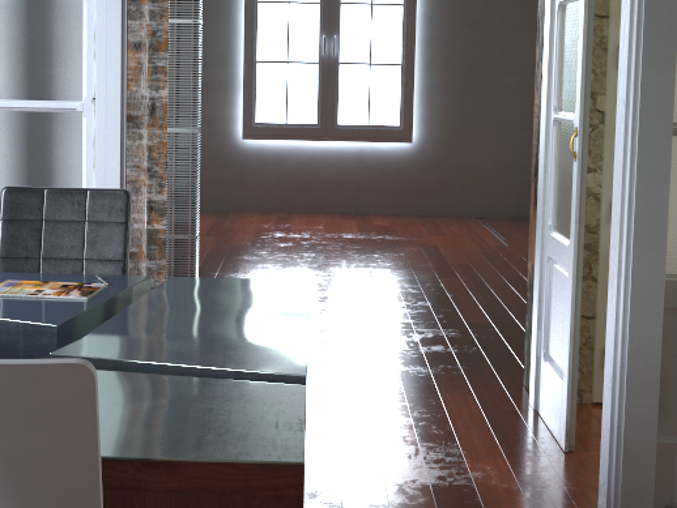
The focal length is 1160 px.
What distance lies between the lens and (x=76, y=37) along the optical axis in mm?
4531

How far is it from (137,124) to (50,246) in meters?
0.72

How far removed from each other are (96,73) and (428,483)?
73.8 inches

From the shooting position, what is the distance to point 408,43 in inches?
416

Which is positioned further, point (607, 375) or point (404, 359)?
point (404, 359)

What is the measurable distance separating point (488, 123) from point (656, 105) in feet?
24.8

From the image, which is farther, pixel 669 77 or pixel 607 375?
pixel 607 375

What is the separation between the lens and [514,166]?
10.9 metres

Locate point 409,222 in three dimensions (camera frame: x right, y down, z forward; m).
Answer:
(0.63, -0.28, 10.36)

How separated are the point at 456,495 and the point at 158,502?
147 centimetres

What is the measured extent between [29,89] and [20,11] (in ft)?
1.03

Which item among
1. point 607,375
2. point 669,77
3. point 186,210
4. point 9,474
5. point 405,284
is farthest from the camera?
point 405,284

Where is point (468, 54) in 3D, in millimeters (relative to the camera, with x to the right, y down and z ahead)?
(1204, -1855, 10704)

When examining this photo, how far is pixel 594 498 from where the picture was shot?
3720mm

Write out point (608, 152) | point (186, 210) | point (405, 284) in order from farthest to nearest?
point (405, 284) → point (608, 152) → point (186, 210)

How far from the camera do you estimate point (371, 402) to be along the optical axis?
184 inches

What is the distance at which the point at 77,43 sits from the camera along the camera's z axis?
4.54 metres

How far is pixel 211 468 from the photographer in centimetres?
195

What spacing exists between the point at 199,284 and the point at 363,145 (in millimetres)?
7412

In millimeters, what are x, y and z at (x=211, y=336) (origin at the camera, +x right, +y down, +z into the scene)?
(-312, 200, 2835)

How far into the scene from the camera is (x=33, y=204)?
372cm

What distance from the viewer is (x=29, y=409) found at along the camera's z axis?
155 centimetres

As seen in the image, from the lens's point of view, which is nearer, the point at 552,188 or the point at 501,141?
the point at 552,188
